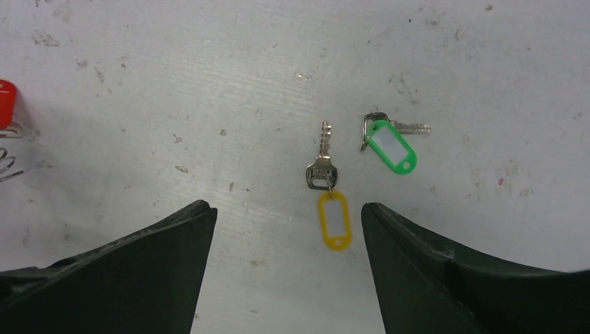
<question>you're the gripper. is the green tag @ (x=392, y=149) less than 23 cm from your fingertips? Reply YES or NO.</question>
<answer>YES.</answer>
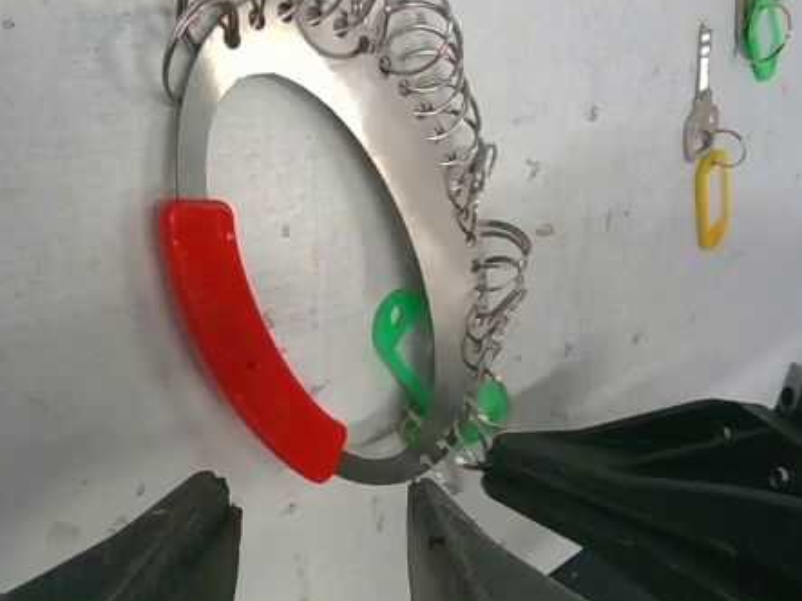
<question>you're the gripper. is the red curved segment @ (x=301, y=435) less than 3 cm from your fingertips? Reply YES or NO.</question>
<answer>NO.</answer>
